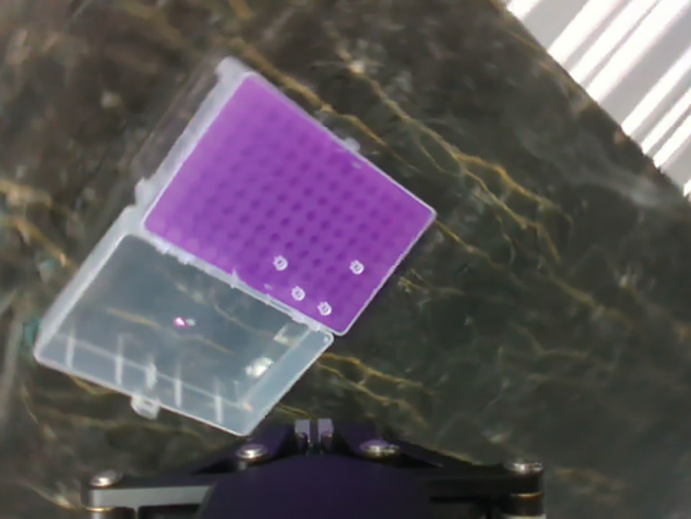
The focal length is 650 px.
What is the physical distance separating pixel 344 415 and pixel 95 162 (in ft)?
0.73

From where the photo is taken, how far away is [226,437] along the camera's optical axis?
40.0 centimetres

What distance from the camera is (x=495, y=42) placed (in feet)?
1.15

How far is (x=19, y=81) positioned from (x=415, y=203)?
0.19 meters

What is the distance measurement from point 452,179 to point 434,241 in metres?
0.04

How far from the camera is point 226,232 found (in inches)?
11.57

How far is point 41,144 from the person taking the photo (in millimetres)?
291

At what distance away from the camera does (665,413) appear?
21.47 inches

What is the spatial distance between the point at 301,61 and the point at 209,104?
0.164 feet

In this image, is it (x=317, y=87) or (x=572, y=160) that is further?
(x=572, y=160)

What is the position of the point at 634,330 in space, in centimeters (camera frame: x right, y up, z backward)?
(21.3, -5.3, -49.0)

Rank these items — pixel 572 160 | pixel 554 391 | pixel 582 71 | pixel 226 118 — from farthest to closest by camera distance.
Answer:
pixel 554 391, pixel 572 160, pixel 582 71, pixel 226 118

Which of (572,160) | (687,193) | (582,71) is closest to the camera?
(582,71)

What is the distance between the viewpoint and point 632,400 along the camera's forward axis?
1.718ft

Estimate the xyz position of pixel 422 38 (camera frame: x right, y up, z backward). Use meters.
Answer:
(0.039, 0.113, -0.334)

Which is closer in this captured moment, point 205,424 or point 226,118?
point 226,118

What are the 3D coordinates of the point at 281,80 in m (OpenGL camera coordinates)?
(-0.031, 0.088, -0.317)

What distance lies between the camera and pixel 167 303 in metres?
0.35

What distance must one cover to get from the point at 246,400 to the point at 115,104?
184 millimetres

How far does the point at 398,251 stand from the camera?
0.33 m

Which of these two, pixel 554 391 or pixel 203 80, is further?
pixel 554 391

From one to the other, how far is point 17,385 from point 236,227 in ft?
0.50

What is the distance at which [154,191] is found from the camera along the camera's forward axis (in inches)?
11.11
